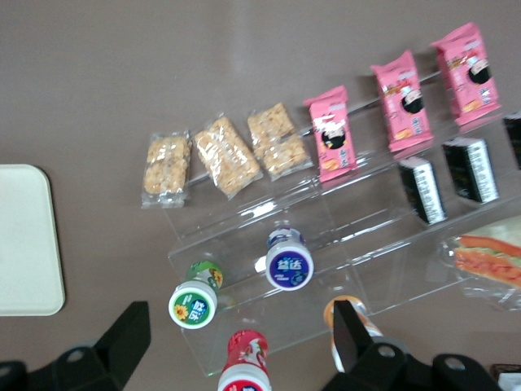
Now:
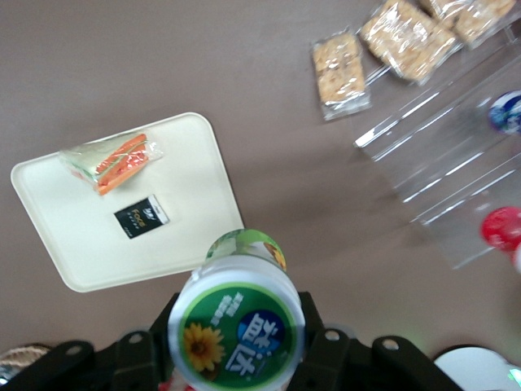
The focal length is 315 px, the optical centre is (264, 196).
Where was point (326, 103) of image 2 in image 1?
[146, 192]
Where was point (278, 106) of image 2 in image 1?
[116, 181]
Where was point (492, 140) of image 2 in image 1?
hidden
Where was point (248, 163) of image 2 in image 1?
[79, 225]
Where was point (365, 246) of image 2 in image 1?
[177, 327]
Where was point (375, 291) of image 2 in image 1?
[181, 373]
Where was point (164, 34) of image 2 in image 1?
[21, 89]
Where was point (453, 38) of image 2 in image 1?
[255, 168]
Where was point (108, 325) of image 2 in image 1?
out of view
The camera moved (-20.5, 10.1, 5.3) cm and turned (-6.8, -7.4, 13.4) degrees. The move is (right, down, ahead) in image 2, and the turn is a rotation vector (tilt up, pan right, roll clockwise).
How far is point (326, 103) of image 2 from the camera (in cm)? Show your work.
In image 1: (146, 192)
Lens distortion: small
Without the rotation = (146, 192) rotated by (6.8, 7.4, -13.4) degrees = (188, 178)
Parallax in x = 188 - 326 = -138 px
Pixels from centre = 188 - 264 = -76 px
Depth = (focal length * move right - pixels from centre * move ahead) / parallax = (315 * (-20.5) - (-76) * 5.3) / (-138) = (-6457.5 - (-402.8)) / (-138) = -6054.7 / (-138) = 43.9 cm
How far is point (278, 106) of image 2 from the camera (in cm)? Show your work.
In image 1: (116, 181)
Lens distortion: small
Without the rotation = (116, 181) rotated by (6.8, 7.4, -13.4) degrees = (158, 174)
Parallax in x = 158 - 278 = -120 px
Pixels from centre = 158 - 264 = -106 px
Depth = (focal length * move right - pixels from centre * move ahead) / parallax = (315 * (-20.5) - (-106) * 5.3) / (-120) = (-6457.5 - (-561.8)) / (-120) = -5895.7 / (-120) = 49.1 cm
